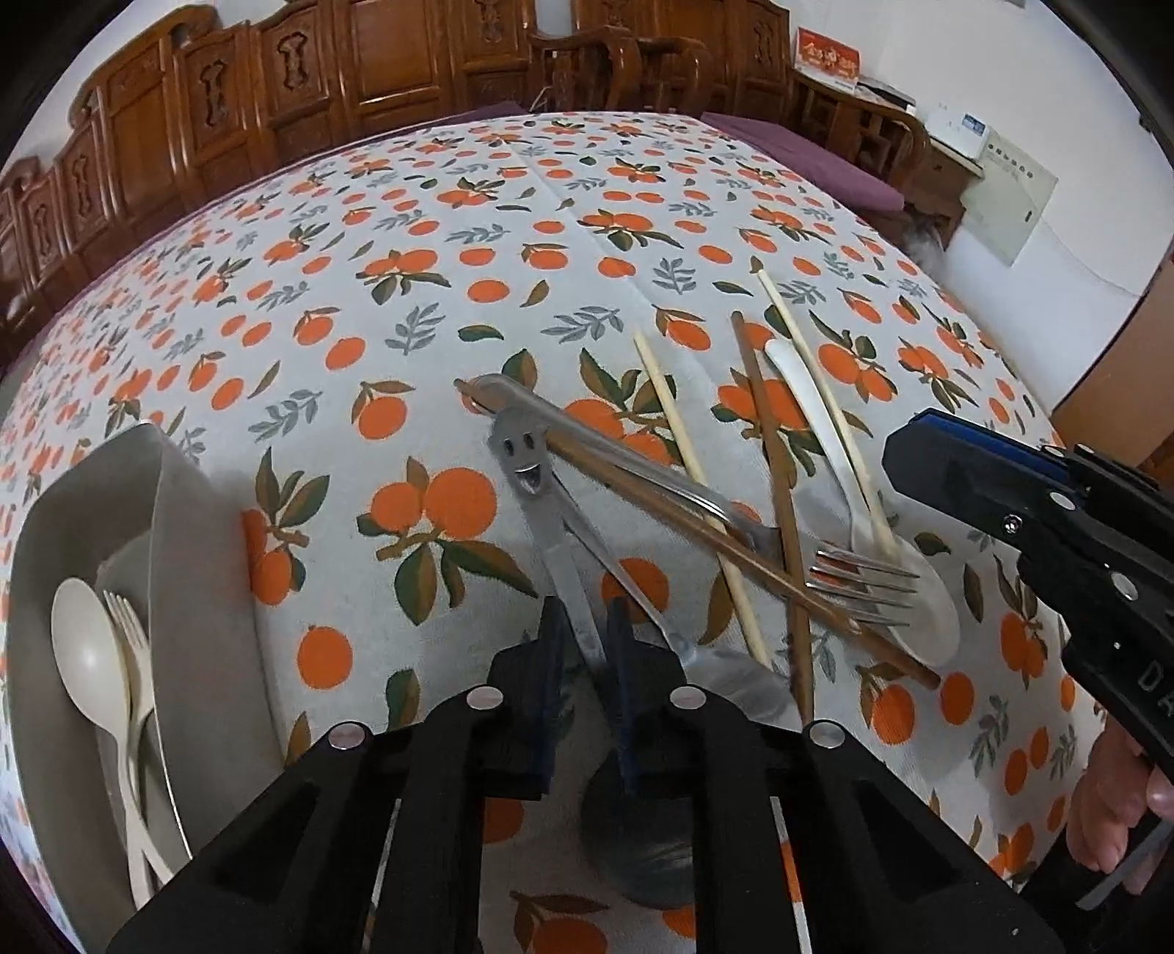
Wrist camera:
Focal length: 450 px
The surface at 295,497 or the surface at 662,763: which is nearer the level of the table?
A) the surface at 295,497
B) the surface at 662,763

A

